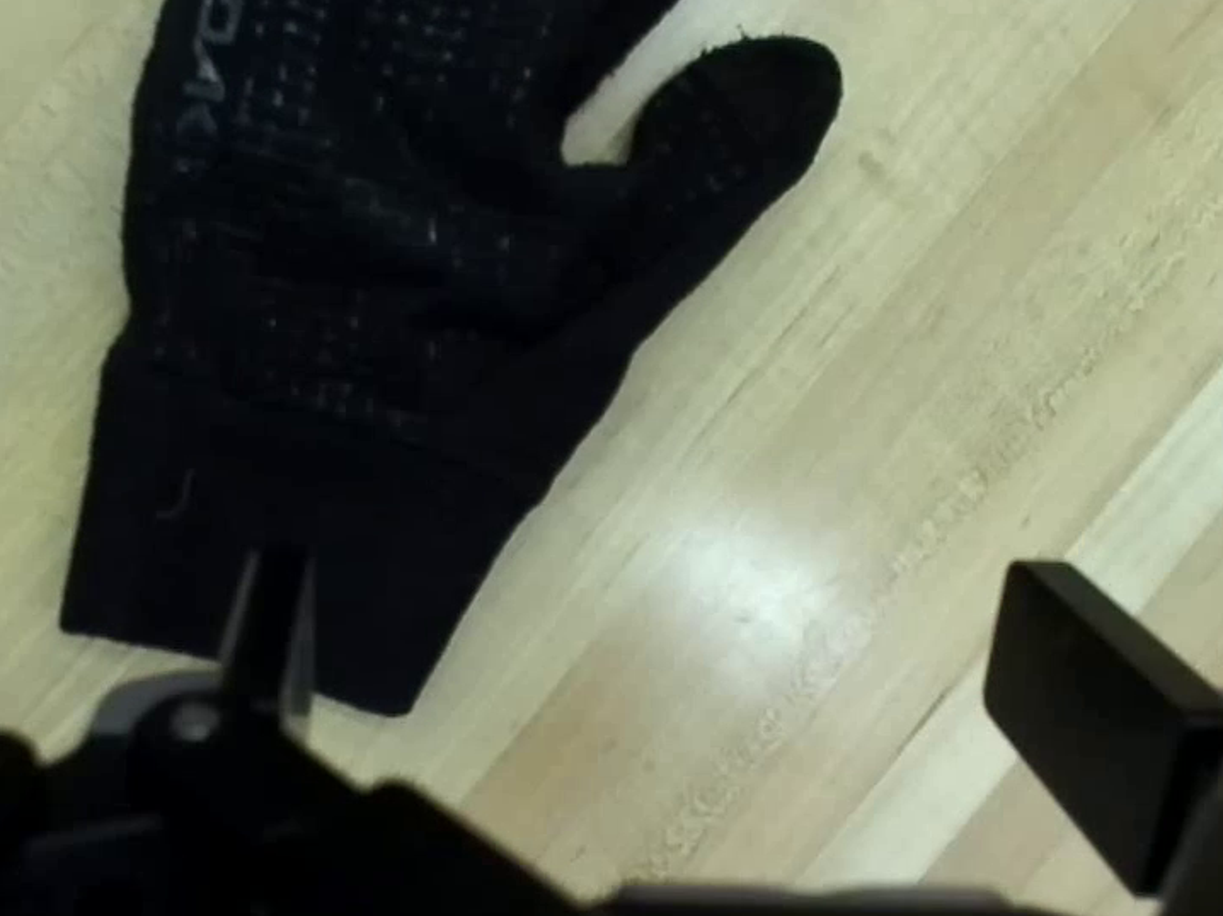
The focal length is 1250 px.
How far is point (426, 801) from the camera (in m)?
0.10
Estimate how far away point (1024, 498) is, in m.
0.29
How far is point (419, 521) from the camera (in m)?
0.24
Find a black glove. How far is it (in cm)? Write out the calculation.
Position in the image: (401, 281)
Endpoints: (125, 213), (685, 293)
Apparent size = √((685 − 125)² + (293 − 213)²) = 566 px
True size ≈ 10.7 cm
Depth = focal length × true size ÷ apparent size = 1250 × 10.7 ÷ 566 = 23.6 cm
